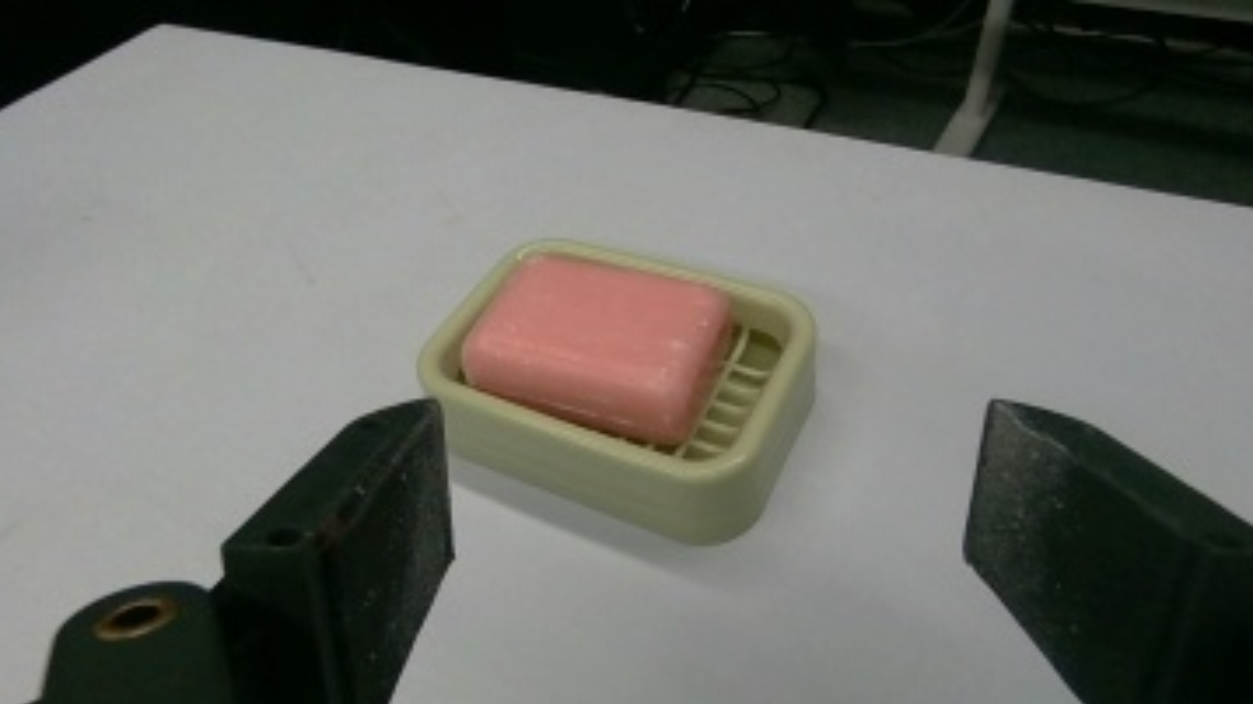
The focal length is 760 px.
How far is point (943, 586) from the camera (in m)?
0.221
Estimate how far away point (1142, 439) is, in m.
0.245
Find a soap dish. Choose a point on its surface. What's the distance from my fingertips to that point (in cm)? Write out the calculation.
Where the fingertips would meet: at (706, 464), depth ≈ 11.2 cm
Soap dish: at (691, 488), depth ≈ 21.8 cm
Ahead = object depth - fingertip depth = 21.8 - 11.2 = 10.6 cm
Right of the fingertips ≈ 0.4 cm
Down from the fingertips ≈ 1.3 cm
Total distance = √(ahead² + right² + down²) = √(10.6² + 0.4² + 1.3²) = 10.7 cm
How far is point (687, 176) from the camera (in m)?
0.364
